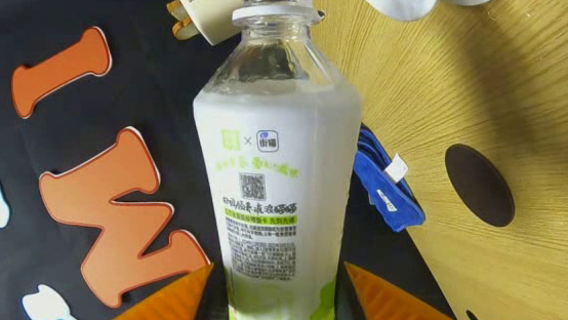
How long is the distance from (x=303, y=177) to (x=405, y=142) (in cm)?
32.3

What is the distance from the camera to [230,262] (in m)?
0.123

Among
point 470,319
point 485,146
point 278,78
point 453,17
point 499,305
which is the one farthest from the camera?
point 470,319

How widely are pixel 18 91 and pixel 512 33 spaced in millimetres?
850

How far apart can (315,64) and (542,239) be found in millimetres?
248

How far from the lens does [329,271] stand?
4.93 inches

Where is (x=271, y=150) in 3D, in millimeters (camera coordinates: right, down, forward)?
(-4, -3, 95)

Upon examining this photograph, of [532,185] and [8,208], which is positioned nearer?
[532,185]

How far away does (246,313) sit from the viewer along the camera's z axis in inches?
5.06

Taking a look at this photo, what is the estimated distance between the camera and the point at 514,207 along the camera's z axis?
0.226 metres

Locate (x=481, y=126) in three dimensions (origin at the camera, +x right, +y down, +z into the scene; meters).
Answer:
(0.152, -0.025, 0.219)

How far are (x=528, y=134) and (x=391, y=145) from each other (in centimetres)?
27.8

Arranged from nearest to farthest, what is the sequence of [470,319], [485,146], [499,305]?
[485,146] → [499,305] → [470,319]

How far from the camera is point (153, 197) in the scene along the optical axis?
1.948 feet

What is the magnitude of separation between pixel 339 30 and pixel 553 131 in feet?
0.929

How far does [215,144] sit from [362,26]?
0.265m

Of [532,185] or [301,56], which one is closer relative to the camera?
[301,56]

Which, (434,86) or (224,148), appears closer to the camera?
(224,148)

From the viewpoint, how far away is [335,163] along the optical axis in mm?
104

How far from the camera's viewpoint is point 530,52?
12.7 cm

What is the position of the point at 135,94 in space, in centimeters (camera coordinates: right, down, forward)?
(-29.8, -14.4, 59.9)

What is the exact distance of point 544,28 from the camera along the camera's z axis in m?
0.107

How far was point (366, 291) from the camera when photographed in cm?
12.1
